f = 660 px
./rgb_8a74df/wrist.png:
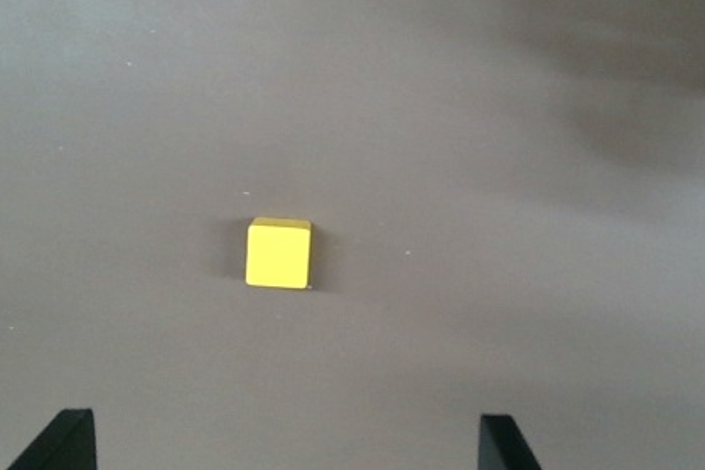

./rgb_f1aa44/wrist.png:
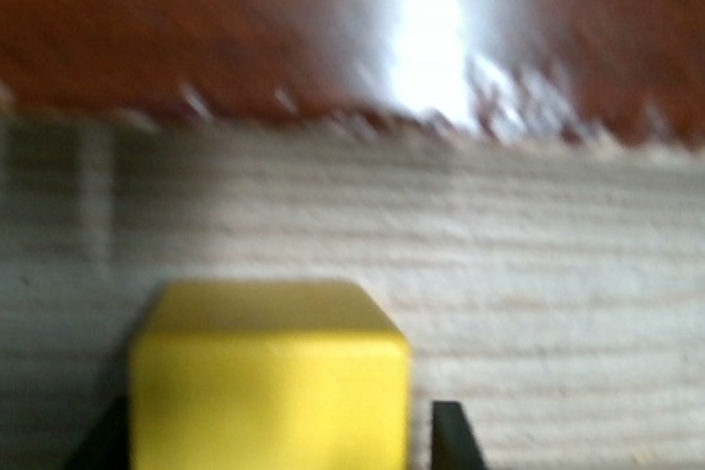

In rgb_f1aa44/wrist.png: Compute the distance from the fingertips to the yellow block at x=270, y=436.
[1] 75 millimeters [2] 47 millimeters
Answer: 2
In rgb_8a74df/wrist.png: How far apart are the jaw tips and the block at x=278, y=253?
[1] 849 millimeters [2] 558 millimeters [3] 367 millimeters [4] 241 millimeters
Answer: 3
